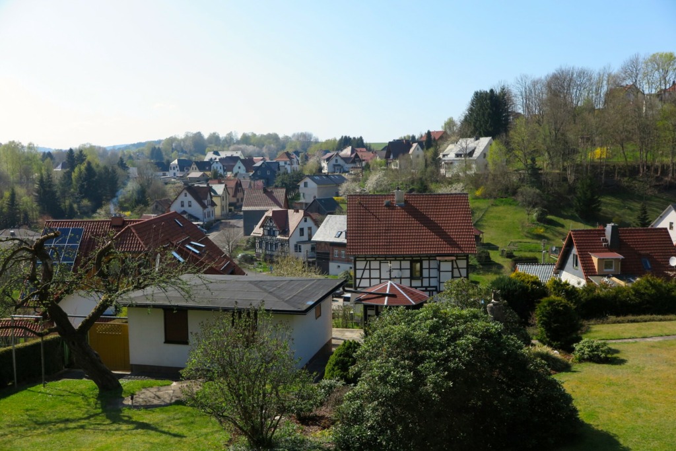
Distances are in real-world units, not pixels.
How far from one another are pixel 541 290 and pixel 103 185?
2858 inches

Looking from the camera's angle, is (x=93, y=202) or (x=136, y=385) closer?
(x=136, y=385)

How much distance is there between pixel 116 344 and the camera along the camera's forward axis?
1549cm

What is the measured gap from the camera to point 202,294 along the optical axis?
15016 mm

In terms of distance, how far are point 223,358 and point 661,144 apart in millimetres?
59193

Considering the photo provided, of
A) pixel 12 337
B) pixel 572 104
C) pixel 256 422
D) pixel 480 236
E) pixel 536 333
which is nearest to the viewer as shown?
pixel 256 422

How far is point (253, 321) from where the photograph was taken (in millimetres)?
9789

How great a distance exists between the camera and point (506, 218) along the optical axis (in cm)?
5241

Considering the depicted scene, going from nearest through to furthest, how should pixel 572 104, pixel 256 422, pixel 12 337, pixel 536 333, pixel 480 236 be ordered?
pixel 256 422 < pixel 12 337 < pixel 536 333 < pixel 480 236 < pixel 572 104

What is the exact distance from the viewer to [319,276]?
42.3 m

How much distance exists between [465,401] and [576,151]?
54363mm

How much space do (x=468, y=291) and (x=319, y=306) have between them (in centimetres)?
441

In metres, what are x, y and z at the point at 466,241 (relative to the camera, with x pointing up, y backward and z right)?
(-0.78, -25.86, 6.33)

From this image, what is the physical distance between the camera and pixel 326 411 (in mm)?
10930

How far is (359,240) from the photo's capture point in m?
25.9

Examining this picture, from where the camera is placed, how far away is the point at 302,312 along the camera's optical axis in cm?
1329

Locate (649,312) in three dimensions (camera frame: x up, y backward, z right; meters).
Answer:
(-3.62, -21.75, 12.94)

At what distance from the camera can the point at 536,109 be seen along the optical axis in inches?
2709

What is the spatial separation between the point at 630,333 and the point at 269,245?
4341 centimetres

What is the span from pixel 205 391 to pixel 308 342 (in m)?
6.71

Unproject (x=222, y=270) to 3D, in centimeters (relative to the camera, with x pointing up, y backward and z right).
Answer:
(-227, -2656, -587)

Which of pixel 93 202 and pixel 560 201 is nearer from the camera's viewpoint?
pixel 560 201

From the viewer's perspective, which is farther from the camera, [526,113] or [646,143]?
[526,113]
